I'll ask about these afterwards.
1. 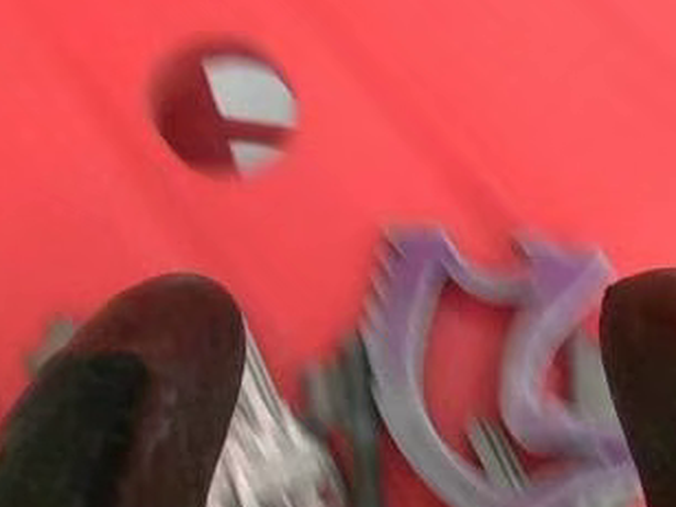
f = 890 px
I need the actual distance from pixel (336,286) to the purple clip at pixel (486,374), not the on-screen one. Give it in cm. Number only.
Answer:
3.2
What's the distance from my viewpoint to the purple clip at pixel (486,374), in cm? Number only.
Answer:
16.0
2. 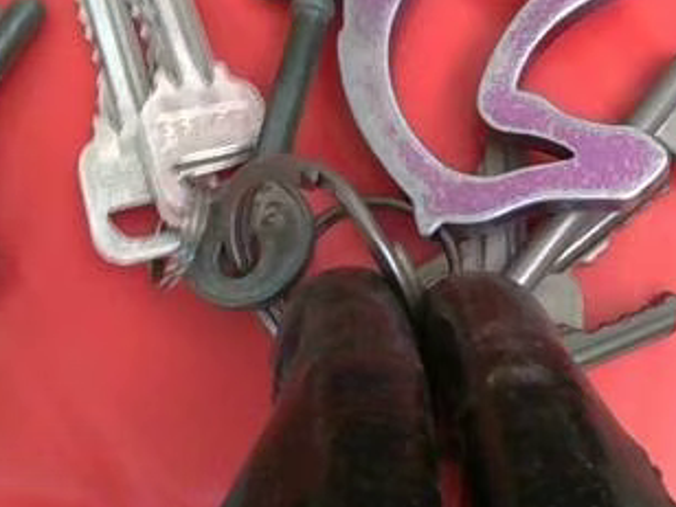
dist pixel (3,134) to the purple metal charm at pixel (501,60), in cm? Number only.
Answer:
7.6
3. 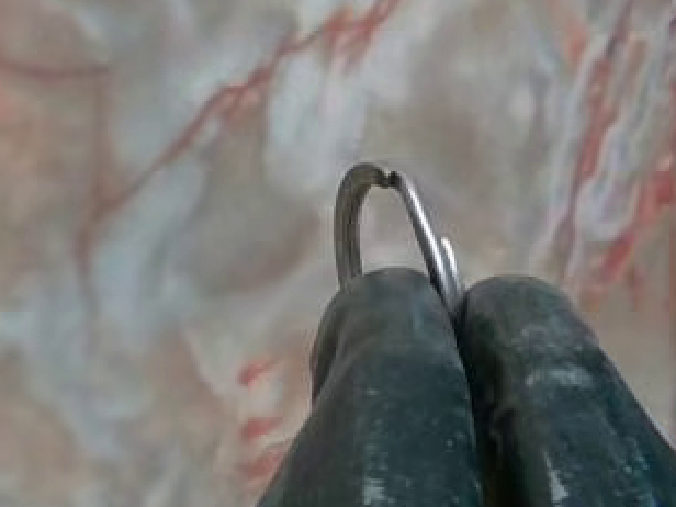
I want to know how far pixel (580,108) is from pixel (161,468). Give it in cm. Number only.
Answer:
30.9
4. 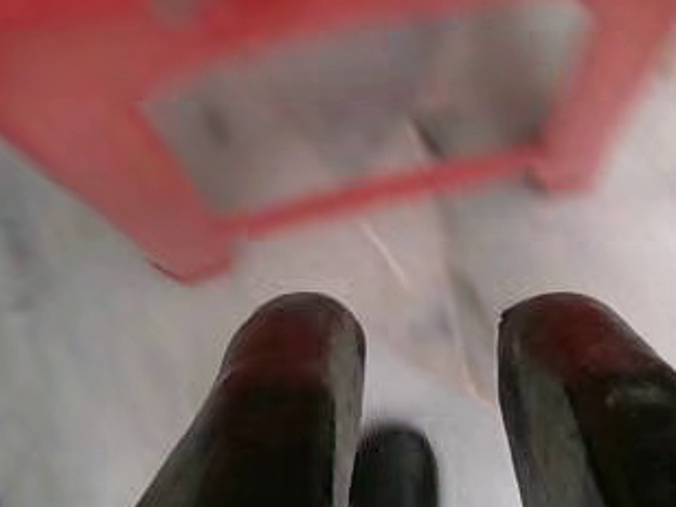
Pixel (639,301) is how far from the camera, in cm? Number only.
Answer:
64.2
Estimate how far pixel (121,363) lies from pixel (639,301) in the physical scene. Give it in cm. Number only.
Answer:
38.6
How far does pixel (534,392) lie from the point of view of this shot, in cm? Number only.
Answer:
8.5
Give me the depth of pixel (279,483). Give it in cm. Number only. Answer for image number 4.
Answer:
6.6
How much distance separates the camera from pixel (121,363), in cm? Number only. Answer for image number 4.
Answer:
66.4
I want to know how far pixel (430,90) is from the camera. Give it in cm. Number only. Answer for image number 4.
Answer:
65.7
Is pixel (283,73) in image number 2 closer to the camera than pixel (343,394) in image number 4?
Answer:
no
